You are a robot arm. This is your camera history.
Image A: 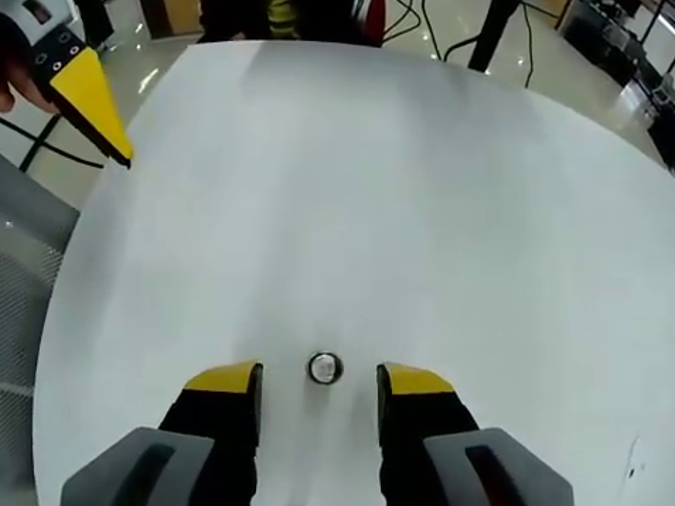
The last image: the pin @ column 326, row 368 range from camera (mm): 167
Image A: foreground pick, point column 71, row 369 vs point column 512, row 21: point column 71, row 369
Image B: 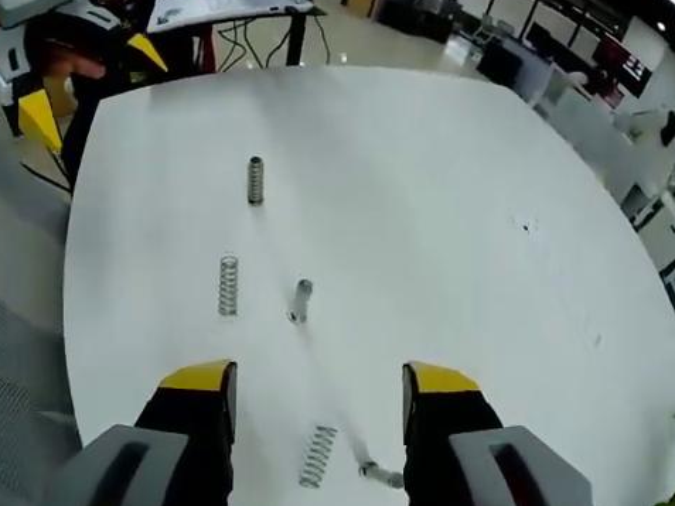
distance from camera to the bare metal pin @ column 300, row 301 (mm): 216
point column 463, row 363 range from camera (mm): 257
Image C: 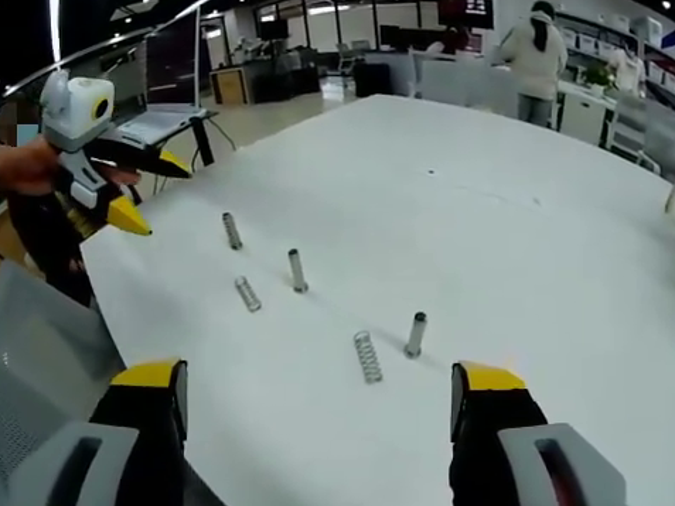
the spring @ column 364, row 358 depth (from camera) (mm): 275
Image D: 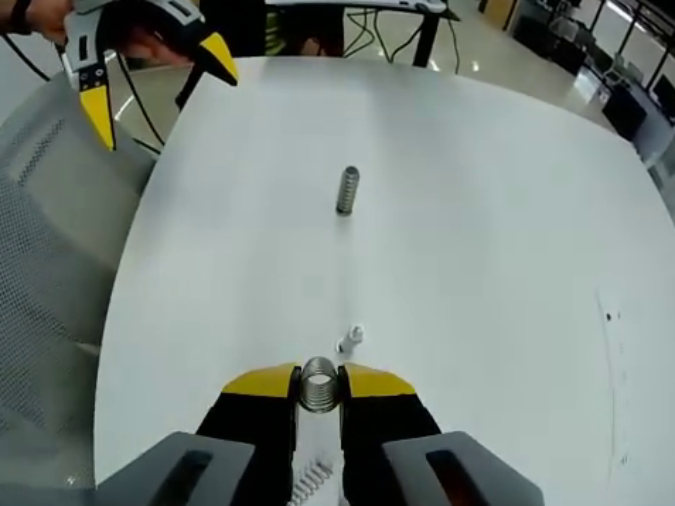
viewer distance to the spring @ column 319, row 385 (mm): 116
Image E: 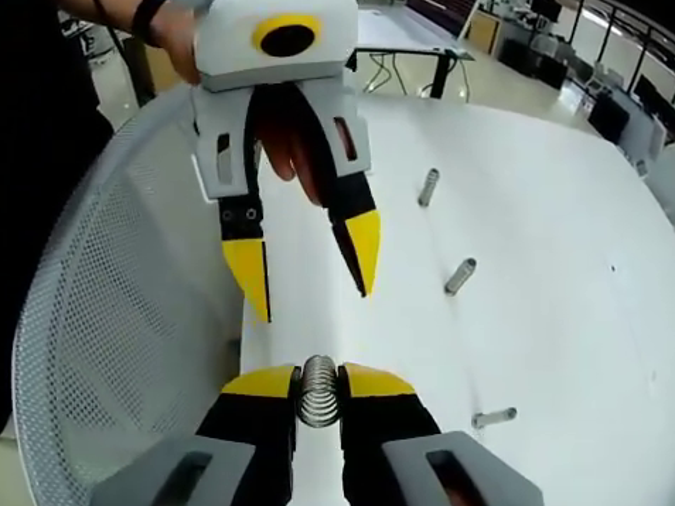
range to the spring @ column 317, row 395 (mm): 102
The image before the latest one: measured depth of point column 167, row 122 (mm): 1438
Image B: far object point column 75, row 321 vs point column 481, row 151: point column 481, row 151
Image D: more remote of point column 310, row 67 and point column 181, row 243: point column 310, row 67
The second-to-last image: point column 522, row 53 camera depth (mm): 2841
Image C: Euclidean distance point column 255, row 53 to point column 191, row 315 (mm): 5700
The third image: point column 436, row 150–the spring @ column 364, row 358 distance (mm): 533
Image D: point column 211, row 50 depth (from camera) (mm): 173
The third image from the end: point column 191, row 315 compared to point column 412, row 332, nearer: point column 412, row 332
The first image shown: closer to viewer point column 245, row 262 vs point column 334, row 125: point column 245, row 262
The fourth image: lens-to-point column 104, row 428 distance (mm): 167
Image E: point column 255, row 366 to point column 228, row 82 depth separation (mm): 133
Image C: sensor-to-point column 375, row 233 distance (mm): 421
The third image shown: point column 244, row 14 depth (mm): 4517
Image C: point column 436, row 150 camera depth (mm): 637
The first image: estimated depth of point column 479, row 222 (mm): 215
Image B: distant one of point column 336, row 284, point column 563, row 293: point column 563, row 293
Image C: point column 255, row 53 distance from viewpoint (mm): 4442
